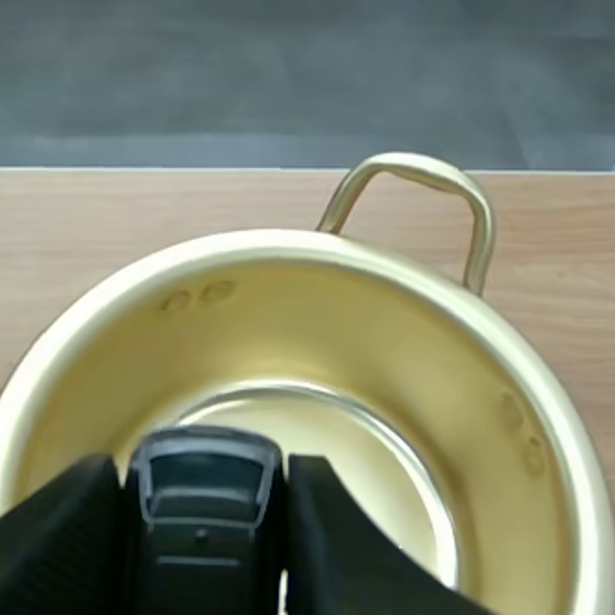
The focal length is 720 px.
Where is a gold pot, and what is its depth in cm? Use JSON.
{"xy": [320, 342], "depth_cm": 24.3}
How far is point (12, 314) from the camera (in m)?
0.28
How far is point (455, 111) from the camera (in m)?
1.56
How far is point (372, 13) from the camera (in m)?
1.73
